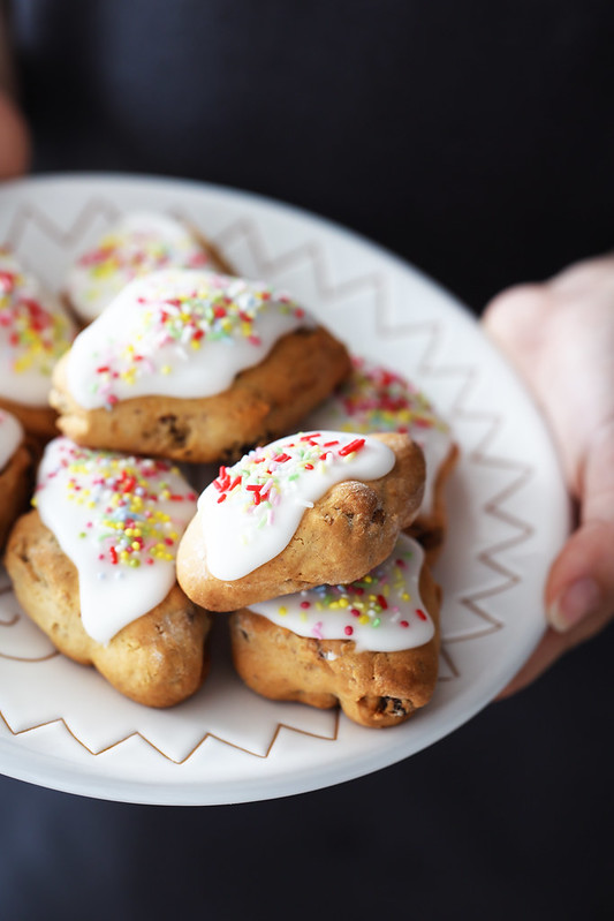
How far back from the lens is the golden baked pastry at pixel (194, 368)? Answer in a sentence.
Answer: Measured from the camera, the golden baked pastry at pixel (194, 368) is 41.6 centimetres away.
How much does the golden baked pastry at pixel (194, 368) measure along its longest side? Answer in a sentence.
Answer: At full length, the golden baked pastry at pixel (194, 368) measures close to 9.0 centimetres.
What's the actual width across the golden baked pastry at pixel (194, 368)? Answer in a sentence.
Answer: In reality, the golden baked pastry at pixel (194, 368) is 5.9 centimetres wide.
